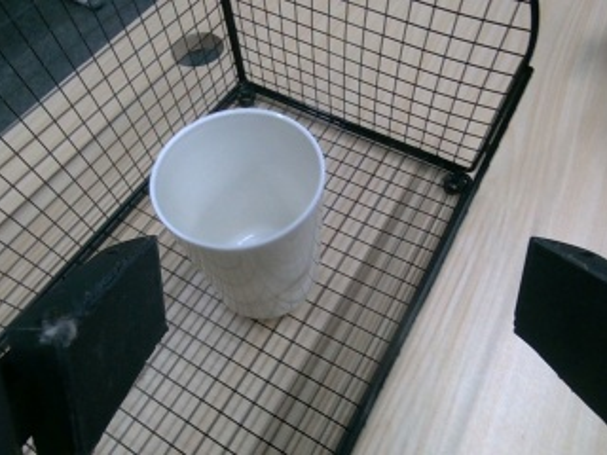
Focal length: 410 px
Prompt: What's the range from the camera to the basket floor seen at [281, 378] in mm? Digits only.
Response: 234

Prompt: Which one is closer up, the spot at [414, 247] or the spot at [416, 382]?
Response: spot at [416, 382]

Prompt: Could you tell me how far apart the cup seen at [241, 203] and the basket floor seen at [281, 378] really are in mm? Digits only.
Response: 104

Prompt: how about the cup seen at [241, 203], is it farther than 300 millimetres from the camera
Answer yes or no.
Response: No.

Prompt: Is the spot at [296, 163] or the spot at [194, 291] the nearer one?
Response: spot at [296, 163]

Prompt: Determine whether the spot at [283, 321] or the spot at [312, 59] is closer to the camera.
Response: spot at [283, 321]

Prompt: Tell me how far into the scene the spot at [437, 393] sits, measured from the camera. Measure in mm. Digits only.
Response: 229

